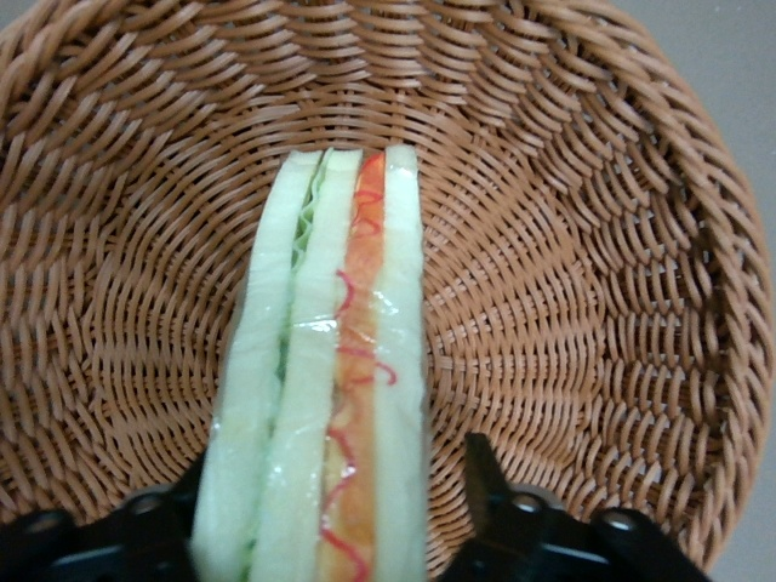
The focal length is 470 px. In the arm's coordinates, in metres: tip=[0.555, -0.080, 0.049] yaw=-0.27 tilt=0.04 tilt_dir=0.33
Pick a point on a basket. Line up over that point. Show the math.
Basket: at (599, 330)
Spot straight below the gripper: (359, 409)
Gap right in the picture ≈ 0.101 m
Gap up in the picture ≈ 0.031 m
Picture right, in the arm's axes = (cos(yaw), sin(yaw)) = (cos(-0.27), sin(-0.27)) = (0.964, -0.267)
Picture up, in the arm's axes = (-sin(yaw), cos(yaw)) = (0.267, 0.964)
Move = gap right × picture right + gap up × picture up = 0.101 × (0.964, -0.267) + 0.031 × (0.267, 0.964) = (0.106, 0.003) m
New position = tip + move = (0.555, -0.080) + (0.106, 0.003) = (0.661, -0.077) m
Length of the move = √(0.106² + 0.003²) = 0.106 m
Lined up before moving (within 0.02 m)? 0.106 ≥ 0.02, so no
